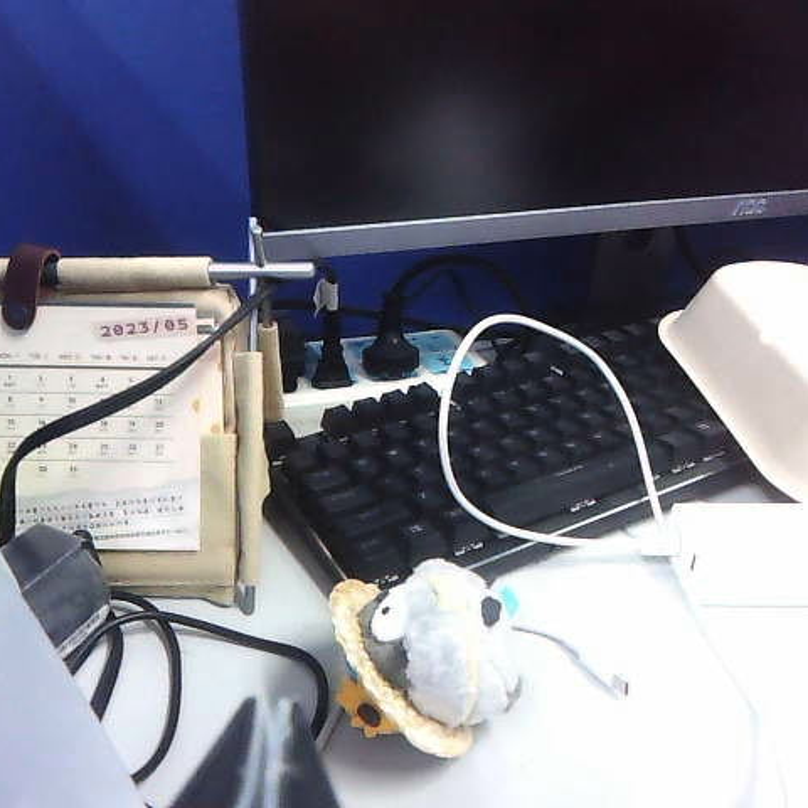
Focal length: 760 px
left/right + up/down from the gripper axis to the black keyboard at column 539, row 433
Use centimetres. Move 11.4 centimetres to the right and 14.0 centimetres down.
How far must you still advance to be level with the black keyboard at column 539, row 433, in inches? Roughly 11.9 inches ahead of the tips.
